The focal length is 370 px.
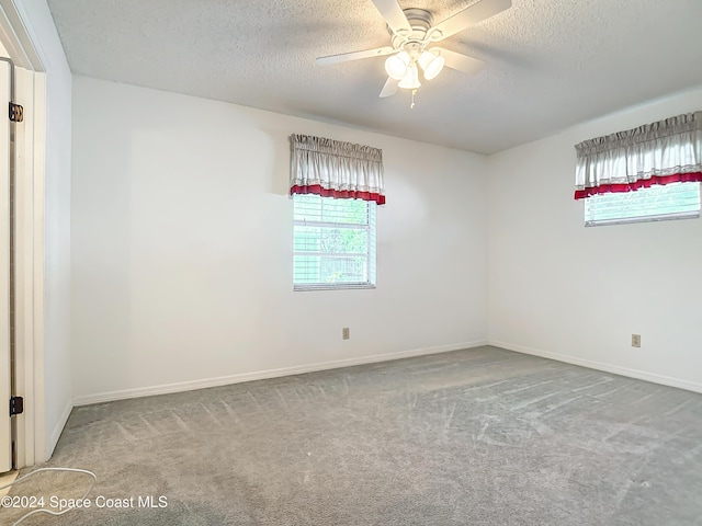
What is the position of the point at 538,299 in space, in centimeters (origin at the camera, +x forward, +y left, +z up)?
(433, -218, -43)

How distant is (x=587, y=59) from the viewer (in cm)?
258

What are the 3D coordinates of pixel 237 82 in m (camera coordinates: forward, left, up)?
(2.94, 0.90, 1.43)

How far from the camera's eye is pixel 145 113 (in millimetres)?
2998

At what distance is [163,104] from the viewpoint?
10.1 feet

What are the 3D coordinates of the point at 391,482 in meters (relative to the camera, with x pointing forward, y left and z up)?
(1.78, -0.19, -1.05)

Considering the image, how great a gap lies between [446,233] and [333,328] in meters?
1.88

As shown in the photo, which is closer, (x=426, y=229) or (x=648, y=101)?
(x=648, y=101)

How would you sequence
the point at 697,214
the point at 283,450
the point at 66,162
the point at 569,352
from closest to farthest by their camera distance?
the point at 283,450 < the point at 66,162 < the point at 697,214 < the point at 569,352

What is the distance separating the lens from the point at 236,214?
3.34 metres

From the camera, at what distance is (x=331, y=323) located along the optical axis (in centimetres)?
379

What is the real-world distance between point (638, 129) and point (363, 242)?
2.75 meters

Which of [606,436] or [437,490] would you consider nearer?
[437,490]

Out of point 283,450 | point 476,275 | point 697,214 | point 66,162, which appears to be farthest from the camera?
point 476,275

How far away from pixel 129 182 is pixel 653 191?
14.8 ft

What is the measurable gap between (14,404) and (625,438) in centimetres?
340

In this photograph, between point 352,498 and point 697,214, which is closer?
point 352,498

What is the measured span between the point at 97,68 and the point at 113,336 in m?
1.99

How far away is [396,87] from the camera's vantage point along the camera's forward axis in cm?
255

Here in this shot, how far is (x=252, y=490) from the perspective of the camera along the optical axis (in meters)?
1.72

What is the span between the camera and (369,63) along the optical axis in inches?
104

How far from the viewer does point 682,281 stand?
10.5ft

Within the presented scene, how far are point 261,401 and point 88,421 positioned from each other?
1.12m
